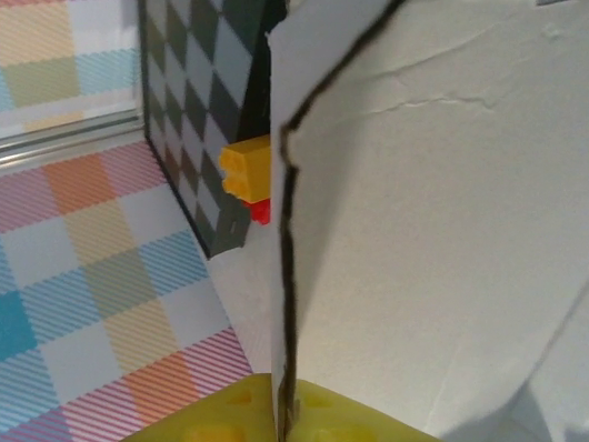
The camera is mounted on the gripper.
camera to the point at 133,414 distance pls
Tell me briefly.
The camera is separated from the point at 133,414 by 595 millimeters.
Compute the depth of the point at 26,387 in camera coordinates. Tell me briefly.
Relative to the camera, the point at 26,387 sits at a depth of 560 millimeters.
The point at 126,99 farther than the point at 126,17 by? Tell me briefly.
In this image, the point at 126,99 is behind the point at 126,17 by roughly 149 millimeters.
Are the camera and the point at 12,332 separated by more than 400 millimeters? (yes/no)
yes
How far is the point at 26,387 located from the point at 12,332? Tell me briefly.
The point at 26,387 and the point at 12,332 sit about 77 millimeters from each other.
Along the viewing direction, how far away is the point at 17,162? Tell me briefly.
In camera coordinates, the point at 17,162 has a depth of 646 millimeters.
